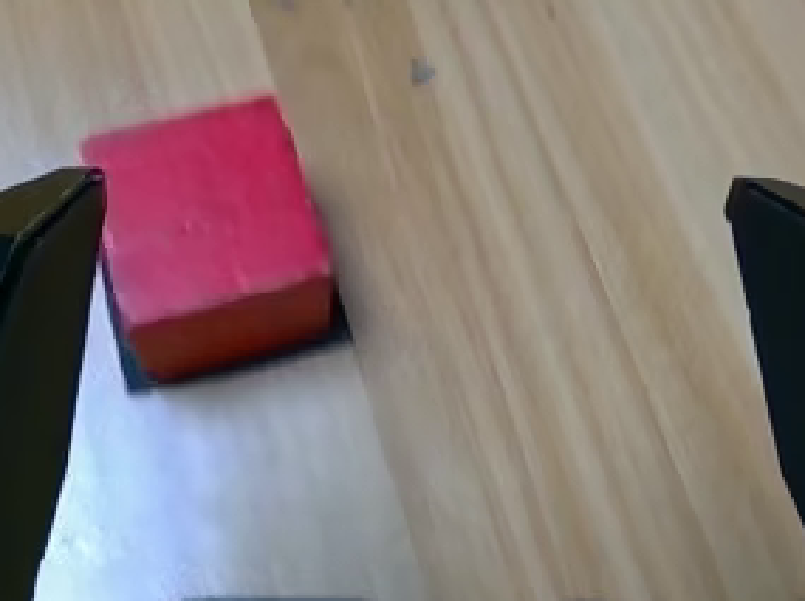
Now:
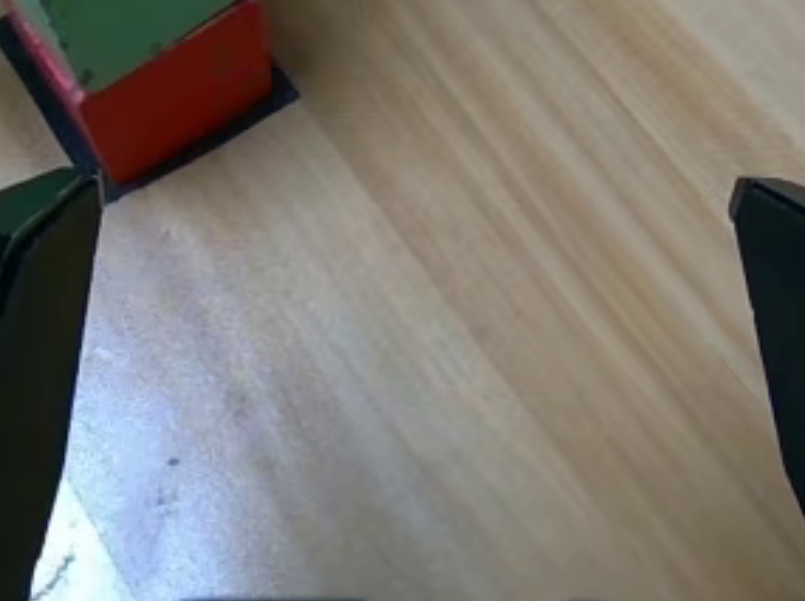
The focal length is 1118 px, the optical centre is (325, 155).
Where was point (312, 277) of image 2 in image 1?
[306, 534]
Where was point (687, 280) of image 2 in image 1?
out of view
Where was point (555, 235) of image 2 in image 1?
[556, 568]
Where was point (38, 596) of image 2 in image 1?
out of view
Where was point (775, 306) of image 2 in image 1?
on the gripper
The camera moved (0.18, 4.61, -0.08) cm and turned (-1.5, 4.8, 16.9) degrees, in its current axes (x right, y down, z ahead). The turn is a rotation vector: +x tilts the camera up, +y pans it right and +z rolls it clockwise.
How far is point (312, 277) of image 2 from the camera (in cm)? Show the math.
Match in image 1: (306, 534)
Lens distortion: small
Without the rotation = (306, 534) rotated by (1.5, -4.8, -16.9) degrees = (320, 505)
Parallax in y = 505 - 277 = 228 px
Pixels from centre = 505 - 155 = 350 px
Depth = (focal length * move down - pixels from centre * move ahead) / parallax = (1118 * 4.61 - 350 * (-0.08)) / 228 = (5153.98 - (-28)) / 228 = 5181.98 / 228 = 22.7 cm
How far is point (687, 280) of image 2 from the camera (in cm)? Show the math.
Match in image 1: out of view, so can't triangulate
Depth ~ 22.3 cm
